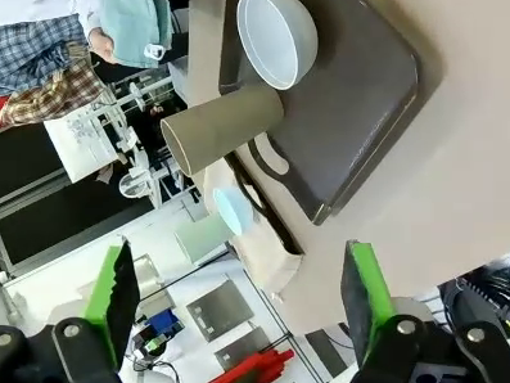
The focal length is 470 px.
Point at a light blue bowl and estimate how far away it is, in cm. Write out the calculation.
Pixel: (233, 206)
Edge pixels: (221, 188), (248, 229)
Size in the image = √((248 − 221)² + (229 − 188)²) = 49 px
Actual size ≈ 10.1 cm
Distance from the camera = focal length × actual size ÷ size in the image = 470 × 10.1 ÷ 49 = 96.9 cm
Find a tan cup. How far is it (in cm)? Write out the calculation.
Pixel: (216, 126)
Edge pixels: (170, 151), (278, 97)
Size in the image = √((278 − 170)² + (151 − 97)²) = 121 px
Actual size ≈ 17.1 cm
Distance from the camera = focal length × actual size ÷ size in the image = 470 × 17.1 ÷ 121 = 66.4 cm
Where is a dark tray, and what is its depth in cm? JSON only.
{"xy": [356, 100], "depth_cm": 49.6}
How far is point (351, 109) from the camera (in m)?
0.51
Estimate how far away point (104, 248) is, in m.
4.64
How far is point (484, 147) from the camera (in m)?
0.36
